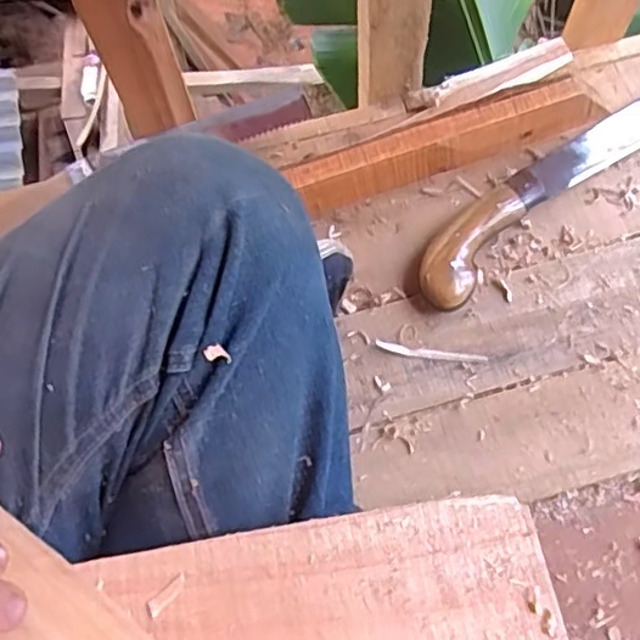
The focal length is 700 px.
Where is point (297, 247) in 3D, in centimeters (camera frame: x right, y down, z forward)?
(-1.1, -3.7, 35.4)

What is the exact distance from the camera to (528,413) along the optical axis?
0.533 meters

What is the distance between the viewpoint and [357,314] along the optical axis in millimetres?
566

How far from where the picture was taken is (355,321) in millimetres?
563

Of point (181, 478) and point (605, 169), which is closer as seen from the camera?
point (181, 478)

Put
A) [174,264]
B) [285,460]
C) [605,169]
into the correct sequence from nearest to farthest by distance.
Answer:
[174,264] → [285,460] → [605,169]

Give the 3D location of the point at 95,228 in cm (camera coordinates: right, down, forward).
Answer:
(-10.3, -4.3, 33.0)

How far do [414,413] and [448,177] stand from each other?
0.208 meters

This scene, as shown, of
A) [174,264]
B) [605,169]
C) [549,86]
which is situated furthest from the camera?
[605,169]

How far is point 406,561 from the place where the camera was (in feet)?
1.087

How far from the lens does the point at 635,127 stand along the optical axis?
59.7 centimetres

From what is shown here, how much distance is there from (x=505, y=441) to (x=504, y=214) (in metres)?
0.182

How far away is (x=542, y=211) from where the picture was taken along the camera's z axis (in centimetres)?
58.3

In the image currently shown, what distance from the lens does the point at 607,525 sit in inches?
19.75

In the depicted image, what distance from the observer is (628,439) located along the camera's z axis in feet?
1.686

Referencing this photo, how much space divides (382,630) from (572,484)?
24.4 centimetres

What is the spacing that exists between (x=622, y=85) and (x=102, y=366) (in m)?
0.531

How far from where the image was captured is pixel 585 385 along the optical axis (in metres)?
0.536

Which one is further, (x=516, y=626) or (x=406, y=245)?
(x=406, y=245)

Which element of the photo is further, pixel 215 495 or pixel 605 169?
pixel 605 169

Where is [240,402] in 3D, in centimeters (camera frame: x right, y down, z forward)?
(-3.7, 3.9, 33.8)

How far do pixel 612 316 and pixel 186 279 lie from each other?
1.229 ft

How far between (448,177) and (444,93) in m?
0.077
